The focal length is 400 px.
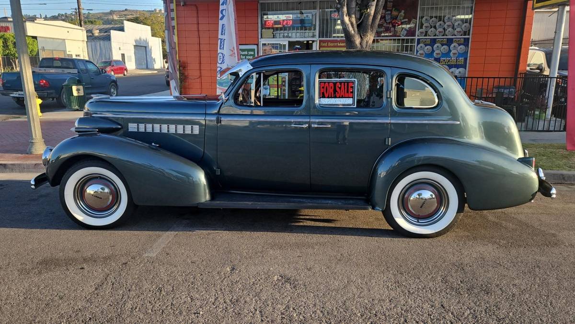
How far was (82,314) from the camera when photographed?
9.70 ft

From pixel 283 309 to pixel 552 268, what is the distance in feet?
8.18

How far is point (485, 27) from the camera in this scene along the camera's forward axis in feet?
37.0

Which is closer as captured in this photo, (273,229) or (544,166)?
(273,229)

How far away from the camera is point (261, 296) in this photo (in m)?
3.19

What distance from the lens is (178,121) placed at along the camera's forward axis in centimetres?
465

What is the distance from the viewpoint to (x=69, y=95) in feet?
45.4

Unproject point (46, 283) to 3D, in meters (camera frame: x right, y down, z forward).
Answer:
(-2.02, 1.02, 3.38)

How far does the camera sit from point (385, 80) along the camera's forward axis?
173 inches

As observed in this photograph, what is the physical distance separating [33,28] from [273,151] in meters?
41.3

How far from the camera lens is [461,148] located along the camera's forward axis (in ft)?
13.7

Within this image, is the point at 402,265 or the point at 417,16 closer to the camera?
the point at 402,265

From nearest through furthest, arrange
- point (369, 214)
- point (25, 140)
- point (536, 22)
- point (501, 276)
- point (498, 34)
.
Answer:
1. point (501, 276)
2. point (369, 214)
3. point (25, 140)
4. point (498, 34)
5. point (536, 22)

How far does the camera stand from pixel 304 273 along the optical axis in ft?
11.7

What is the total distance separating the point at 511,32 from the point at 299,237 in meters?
10.2

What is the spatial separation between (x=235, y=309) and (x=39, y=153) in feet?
22.0

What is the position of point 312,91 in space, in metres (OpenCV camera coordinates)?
(0.28, -0.77, 4.45)

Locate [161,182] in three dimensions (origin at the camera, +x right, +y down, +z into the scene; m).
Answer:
(-1.36, 0.22, 4.38)

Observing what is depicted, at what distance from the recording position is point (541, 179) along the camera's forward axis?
174 inches

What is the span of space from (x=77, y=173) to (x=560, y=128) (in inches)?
425

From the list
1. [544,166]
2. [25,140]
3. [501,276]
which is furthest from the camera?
[25,140]

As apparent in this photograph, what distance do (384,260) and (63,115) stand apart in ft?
41.5

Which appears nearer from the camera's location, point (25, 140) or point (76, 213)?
point (76, 213)
